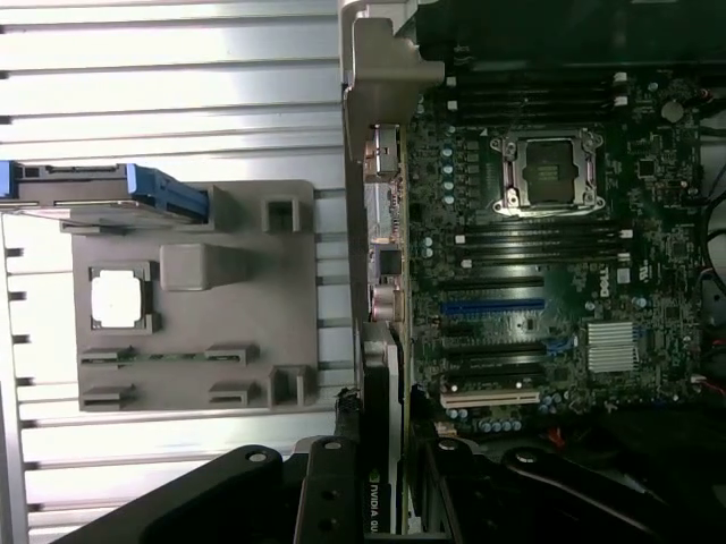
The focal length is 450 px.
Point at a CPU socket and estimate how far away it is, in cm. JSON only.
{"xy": [548, 164], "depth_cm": 39.4}
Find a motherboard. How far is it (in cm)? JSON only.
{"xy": [553, 203], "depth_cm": 39.5}
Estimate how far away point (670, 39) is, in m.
0.347
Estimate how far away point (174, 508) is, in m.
0.080
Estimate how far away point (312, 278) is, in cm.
41.0
